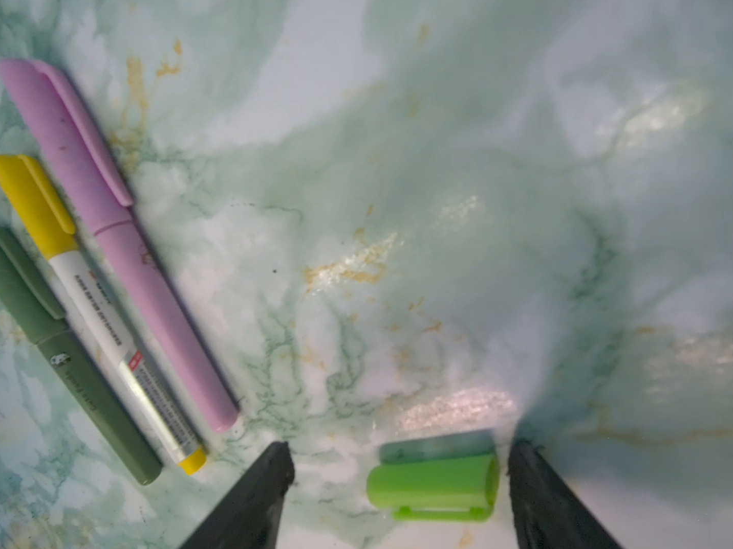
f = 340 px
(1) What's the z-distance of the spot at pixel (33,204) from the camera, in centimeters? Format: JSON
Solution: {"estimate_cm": 14.3}
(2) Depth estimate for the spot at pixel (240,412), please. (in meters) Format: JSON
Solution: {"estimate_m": 0.143}
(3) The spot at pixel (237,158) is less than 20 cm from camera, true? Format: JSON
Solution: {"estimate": true}
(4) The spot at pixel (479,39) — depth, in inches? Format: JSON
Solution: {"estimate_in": 2.6}
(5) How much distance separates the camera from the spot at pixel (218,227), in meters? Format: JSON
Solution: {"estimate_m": 0.116}
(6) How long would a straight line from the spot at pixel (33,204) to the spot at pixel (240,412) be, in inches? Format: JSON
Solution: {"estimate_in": 4.3}
